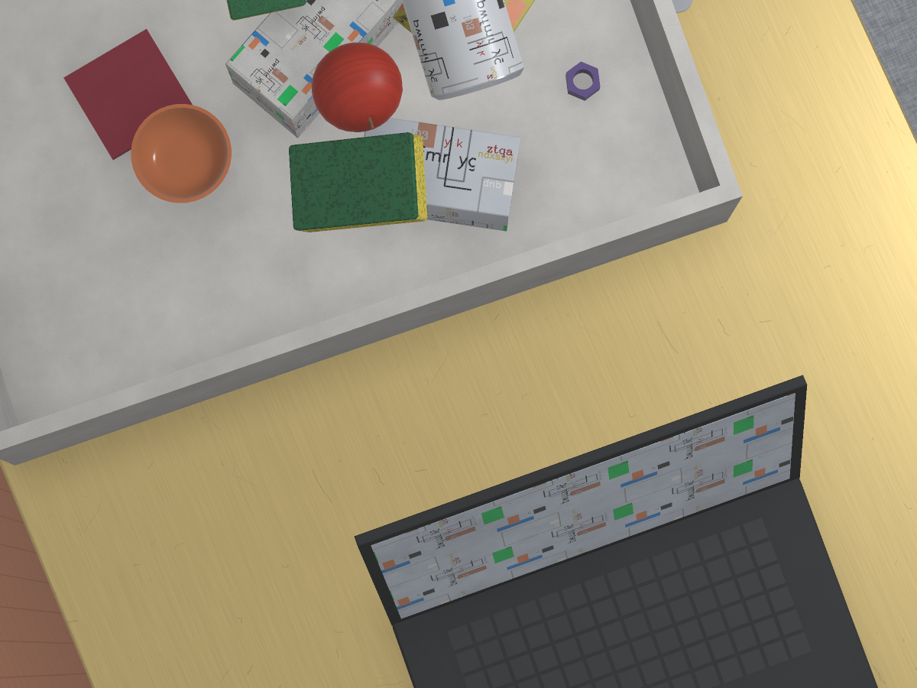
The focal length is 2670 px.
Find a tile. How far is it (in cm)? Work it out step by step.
Pixel: (125, 90)
Opposite edges: (88, 118), (170, 69)
Span in the image = sqrt((170 - 88)^2 + (118 - 69)^2) = 96 px
Actual span: about 7.7 cm
Distance from the camera = focal length * actual span / span in the image = 2670 * 7.7 / 96 = 214.2 cm
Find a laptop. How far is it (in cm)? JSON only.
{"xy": [630, 567], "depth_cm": 209.4}
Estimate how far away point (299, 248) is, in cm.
213.3
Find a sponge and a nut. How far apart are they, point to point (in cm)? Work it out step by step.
Sponge: pixel (358, 183), depth: about 203.6 cm
Nut: pixel (582, 69), depth: about 213.8 cm
Gap across the image: about 20.1 cm
Depth gap = 213.8 - 203.6 = 10.2 cm
Distance = sqrt(gap across the image^2 + depth gap^2) = sqrt(20.1^2 + 10.2^2) = 22.5 cm
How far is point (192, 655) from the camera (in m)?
2.099
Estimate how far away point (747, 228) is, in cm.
213.8
